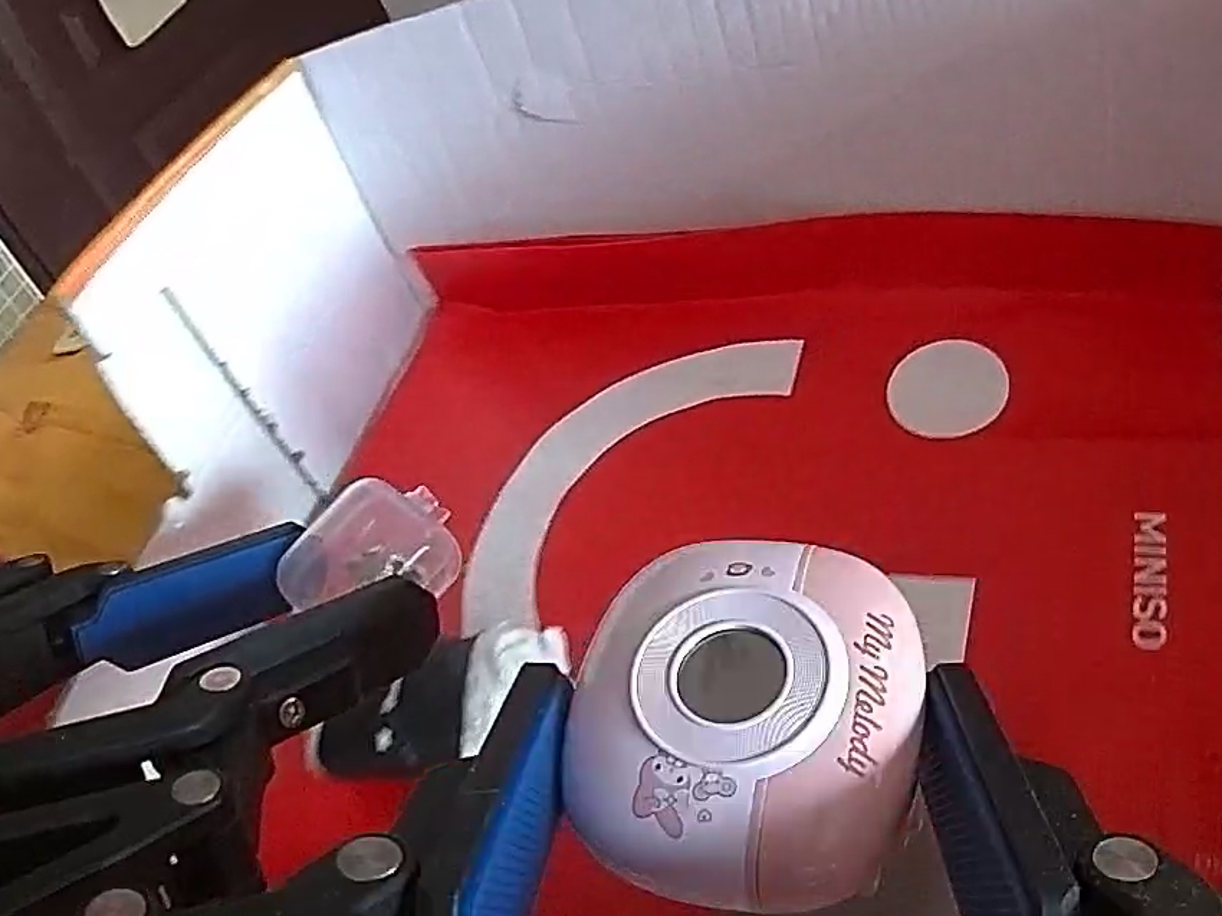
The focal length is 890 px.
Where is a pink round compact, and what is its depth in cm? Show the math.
Location: (742, 739)
Opposite edges: (573, 703), (917, 744)
Size in pixels = √((917 − 573)² + (744 − 703)²) = 346 px
Physical size ≈ 4.2 cm
Distance from the camera = focal length × physical size ÷ size in pixels = 890 × 4.2 ÷ 346 = 10.8 cm
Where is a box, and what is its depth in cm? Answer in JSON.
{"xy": [639, 259], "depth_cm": 26.1}
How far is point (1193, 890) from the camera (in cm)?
6.6
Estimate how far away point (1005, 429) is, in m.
0.21
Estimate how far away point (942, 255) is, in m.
0.23
